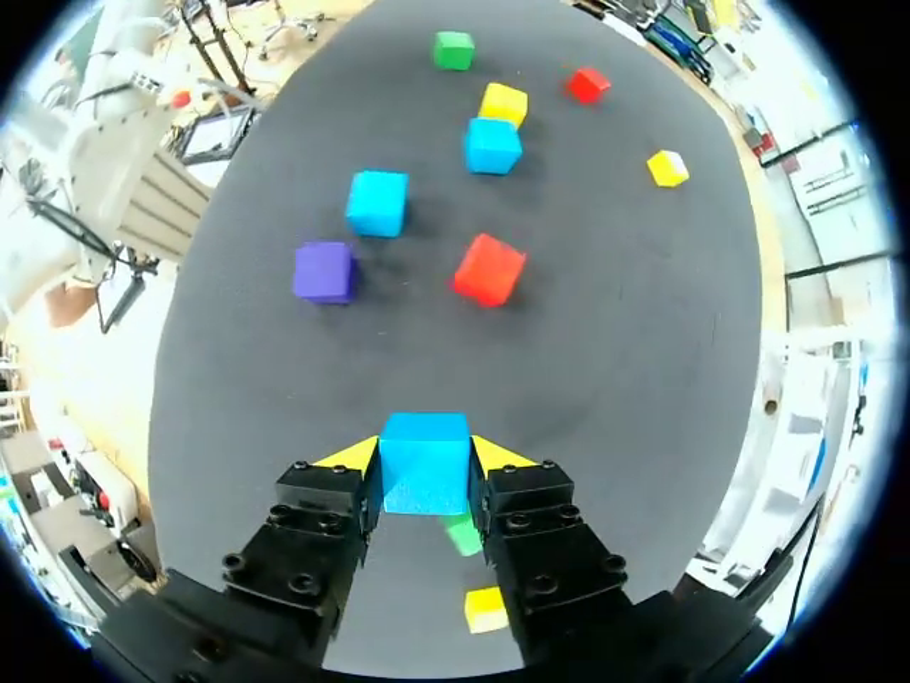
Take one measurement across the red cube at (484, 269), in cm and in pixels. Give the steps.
Physical size ~ 3.1 cm
Opposite edges: (463, 258), (513, 285)
Apparent size = sqrt((513 - 463)**2 + (285 - 258)**2) = 57 px
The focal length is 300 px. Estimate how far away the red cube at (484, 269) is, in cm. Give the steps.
Distance = focal length * physical size / apparent size = 300 * 3.1 / 57 = 16.3 cm
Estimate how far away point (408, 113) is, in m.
0.191
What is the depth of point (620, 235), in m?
0.205
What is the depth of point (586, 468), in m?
0.192
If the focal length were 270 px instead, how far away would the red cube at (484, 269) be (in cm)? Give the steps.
Distance = focal length * physical size / apparent size = 270 * 3.1 / 57 = 14.7 cm
